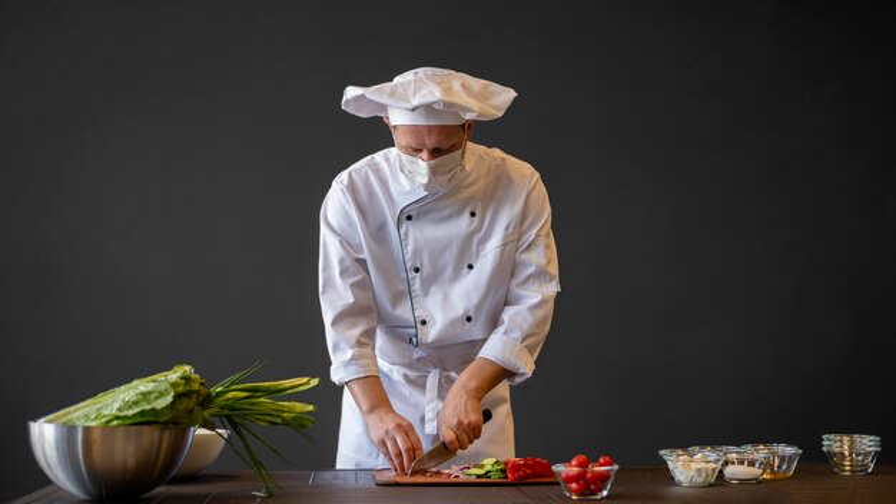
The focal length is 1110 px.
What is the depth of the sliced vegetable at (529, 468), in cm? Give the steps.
Opposite edges: (505, 470), (551, 467)
Physical span ≈ 8.8 cm
Span in pixels = √((551 - 505)² + (470 - 467)²) = 46 px
Depth = focal length × physical span / span in pixels = 1110 × 8.8 / 46 = 212.3 cm
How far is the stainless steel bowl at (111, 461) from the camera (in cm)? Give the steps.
Opposite edges: (29, 443), (188, 450)
Physical span ≈ 26.6 cm
Span in pixels = √((188 - 29)² + (450 - 443)²) = 159 px
Depth = focal length × physical span / span in pixels = 1110 × 26.6 / 159 = 185.7 cm
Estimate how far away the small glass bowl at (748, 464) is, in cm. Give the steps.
Opposite edges: (722, 466), (767, 466)
Physical span ≈ 8.4 cm
Span in pixels = 767 - 722 = 45 px
Depth = focal length × physical span / span in pixels = 1110 × 8.4 / 45 = 207.2 cm
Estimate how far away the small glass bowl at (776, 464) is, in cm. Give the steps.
Opposite edges: (742, 447), (798, 446)
Physical span ≈ 10.8 cm
Span in pixels = √((798 - 742)² + (447 - 446)²) = 56 px
Depth = focal length × physical span / span in pixels = 1110 × 10.8 / 56 = 214.1 cm
